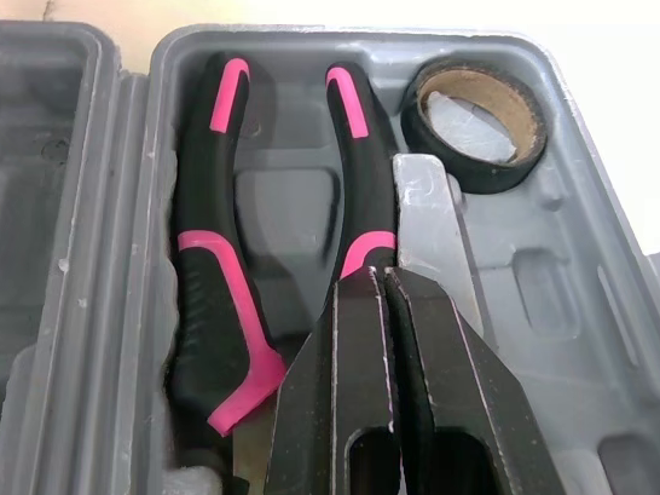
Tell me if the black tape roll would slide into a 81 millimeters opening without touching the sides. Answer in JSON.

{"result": true}

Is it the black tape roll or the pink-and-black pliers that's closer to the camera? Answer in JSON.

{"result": "pink-and-black pliers"}

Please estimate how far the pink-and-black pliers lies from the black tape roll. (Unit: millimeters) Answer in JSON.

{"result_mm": 85}

